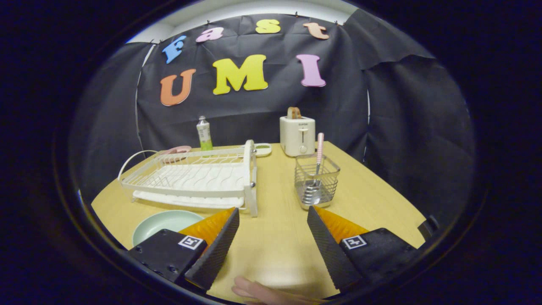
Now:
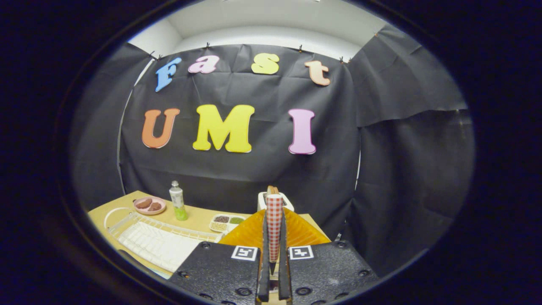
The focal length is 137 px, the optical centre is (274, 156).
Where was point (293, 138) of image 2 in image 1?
[304, 75]
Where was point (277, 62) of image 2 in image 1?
[277, 24]
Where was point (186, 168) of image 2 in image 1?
[208, 112]
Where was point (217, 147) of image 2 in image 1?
[236, 88]
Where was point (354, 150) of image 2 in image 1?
[361, 87]
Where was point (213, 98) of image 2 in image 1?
[227, 54]
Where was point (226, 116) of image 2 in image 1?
[241, 64]
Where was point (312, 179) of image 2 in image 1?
[327, 111]
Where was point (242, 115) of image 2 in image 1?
[256, 61]
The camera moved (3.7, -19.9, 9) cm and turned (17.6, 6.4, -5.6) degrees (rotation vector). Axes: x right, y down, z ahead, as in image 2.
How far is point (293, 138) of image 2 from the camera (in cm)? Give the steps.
Same point in image 1: (304, 75)
Lens distortion: too large to triangulate
Estimated depth ~ 74.7 cm
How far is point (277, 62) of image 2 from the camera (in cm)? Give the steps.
Same point in image 1: (277, 24)
Lens distortion: too large to triangulate
Estimated depth ~ 74.2 cm
